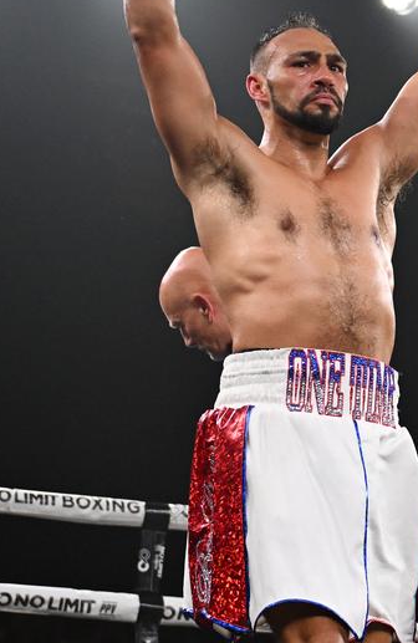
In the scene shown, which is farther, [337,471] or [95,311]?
[95,311]

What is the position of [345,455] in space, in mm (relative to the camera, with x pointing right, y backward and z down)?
(222, -2156, 219)

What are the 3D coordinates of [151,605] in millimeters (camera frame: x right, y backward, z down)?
(-140, -3187, 685)

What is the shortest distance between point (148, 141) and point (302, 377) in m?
4.18

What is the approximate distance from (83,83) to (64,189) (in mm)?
484

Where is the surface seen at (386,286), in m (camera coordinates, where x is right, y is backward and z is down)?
(0.32, -2.38, -0.06)

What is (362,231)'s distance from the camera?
240 centimetres

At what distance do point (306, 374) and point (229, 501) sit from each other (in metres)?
0.25

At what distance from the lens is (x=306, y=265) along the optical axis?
2294 millimetres

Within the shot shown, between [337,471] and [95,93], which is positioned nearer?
[337,471]

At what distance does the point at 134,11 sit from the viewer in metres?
2.33

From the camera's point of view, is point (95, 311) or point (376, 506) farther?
point (95, 311)

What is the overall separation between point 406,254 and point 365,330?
442cm

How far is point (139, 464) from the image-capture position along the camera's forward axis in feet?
22.1

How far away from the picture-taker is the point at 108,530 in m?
7.08

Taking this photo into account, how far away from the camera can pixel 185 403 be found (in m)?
6.74

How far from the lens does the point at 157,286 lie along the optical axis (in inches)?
253

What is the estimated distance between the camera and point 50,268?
20.4 feet

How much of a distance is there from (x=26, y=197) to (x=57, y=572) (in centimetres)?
205

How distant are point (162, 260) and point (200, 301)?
3.28 m

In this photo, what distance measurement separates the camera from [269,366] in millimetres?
2231
